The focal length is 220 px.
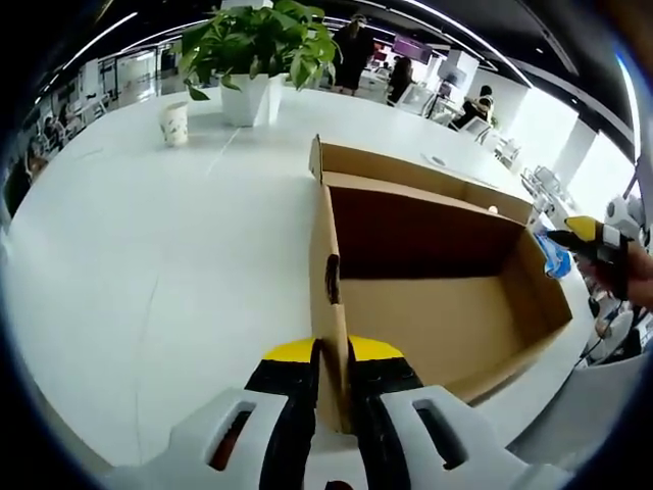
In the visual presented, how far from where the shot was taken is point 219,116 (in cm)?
43.7

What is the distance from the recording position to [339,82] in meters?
2.13

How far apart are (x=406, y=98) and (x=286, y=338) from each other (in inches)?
109.82

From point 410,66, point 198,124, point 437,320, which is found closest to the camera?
point 437,320

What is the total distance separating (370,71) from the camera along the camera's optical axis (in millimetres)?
2340

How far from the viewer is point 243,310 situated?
16.9cm

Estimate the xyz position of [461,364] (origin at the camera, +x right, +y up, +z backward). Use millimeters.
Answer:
(127, -122, -162)

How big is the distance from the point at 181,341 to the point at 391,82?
2967 mm

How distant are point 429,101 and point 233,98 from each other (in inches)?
104.30

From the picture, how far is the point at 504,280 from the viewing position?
242 mm

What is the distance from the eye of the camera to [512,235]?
0.705 ft

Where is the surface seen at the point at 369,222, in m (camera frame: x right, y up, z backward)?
(0.029, 0.017, -0.176)

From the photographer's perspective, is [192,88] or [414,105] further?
[414,105]

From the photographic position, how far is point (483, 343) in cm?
18.1

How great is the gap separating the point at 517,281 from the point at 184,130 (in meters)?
0.64

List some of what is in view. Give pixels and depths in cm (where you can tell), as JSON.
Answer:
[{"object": "shoe box", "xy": [439, 276], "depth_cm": 22.8}, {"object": "white table", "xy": [153, 265], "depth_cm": 16.8}, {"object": "potted plant", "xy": [260, 51]}]

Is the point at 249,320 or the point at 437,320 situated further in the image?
the point at 437,320

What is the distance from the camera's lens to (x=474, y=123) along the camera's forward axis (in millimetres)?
2100
